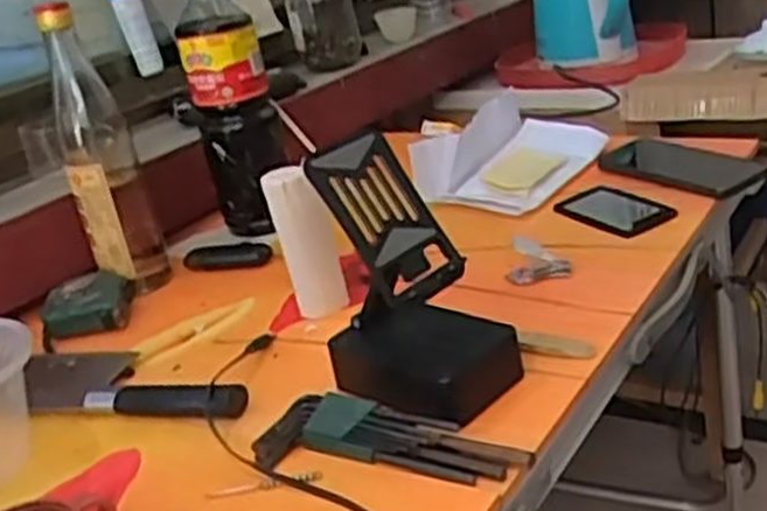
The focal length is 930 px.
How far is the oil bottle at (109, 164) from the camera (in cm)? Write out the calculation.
Edges: (53, 1), (142, 292)
True size ≈ 26.8 cm
Size in the image = sqrt((142 - 53)^2 + (292 - 1)^2) = 304 px
Depth = focal length * true size / size in the image = 930 * 26.8 / 304 = 82.0 cm
